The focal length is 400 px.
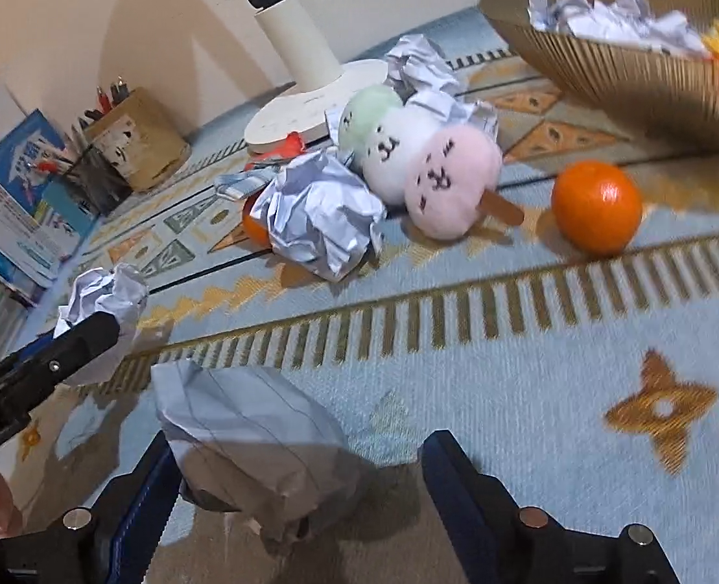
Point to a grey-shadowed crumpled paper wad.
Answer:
(251, 443)

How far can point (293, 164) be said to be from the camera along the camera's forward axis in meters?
0.177

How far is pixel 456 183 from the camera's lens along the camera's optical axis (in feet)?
0.531

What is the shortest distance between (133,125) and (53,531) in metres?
0.465

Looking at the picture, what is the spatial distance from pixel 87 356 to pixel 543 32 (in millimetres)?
257

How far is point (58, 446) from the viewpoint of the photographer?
0.210 meters

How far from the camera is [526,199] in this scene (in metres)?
0.184

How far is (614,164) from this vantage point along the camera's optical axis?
175 mm

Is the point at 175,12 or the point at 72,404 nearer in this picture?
the point at 72,404

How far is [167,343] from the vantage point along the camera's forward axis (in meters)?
0.225

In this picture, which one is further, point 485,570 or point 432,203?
point 432,203

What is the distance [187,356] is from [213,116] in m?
0.388

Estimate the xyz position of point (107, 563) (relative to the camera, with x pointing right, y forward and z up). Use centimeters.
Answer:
(-4.6, 5.2, -5.2)

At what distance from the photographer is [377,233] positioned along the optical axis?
182 mm

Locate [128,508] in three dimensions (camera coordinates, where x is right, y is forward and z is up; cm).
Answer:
(-4.8, 6.6, -4.6)

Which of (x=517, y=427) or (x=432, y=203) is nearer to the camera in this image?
(x=517, y=427)

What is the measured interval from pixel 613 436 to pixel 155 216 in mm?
425

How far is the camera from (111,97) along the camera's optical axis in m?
0.377
